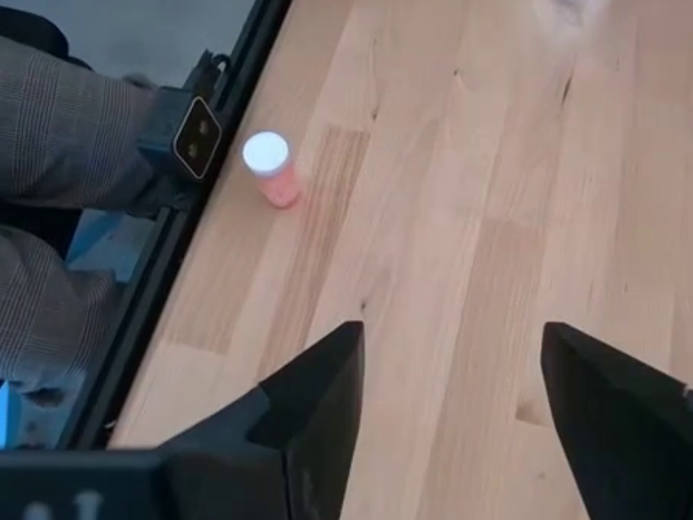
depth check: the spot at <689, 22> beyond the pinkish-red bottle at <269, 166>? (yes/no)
Yes.
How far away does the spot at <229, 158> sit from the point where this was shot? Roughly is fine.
38 cm.
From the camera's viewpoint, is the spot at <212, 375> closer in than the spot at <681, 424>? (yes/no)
No.
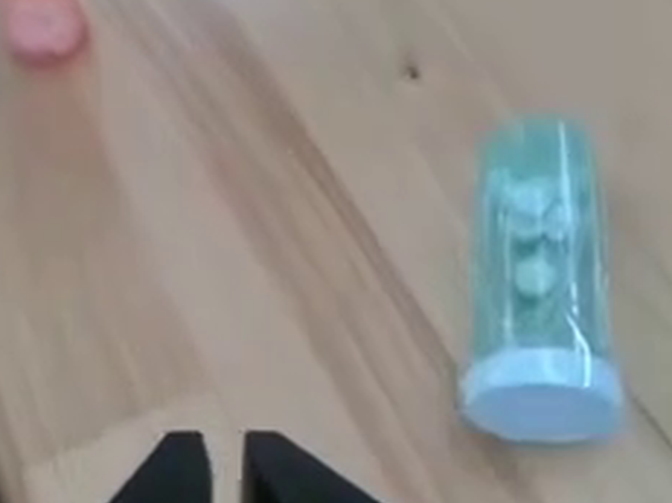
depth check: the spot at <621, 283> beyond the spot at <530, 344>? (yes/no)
Yes.
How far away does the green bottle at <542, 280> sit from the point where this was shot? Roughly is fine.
18 cm.
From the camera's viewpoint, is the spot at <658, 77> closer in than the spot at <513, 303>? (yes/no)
No.
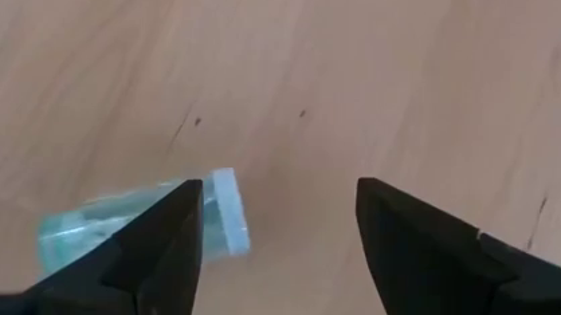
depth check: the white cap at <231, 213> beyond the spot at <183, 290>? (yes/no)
Yes.
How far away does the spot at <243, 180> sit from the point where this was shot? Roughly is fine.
16 cm.
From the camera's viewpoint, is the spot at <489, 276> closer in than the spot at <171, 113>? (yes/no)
Yes.
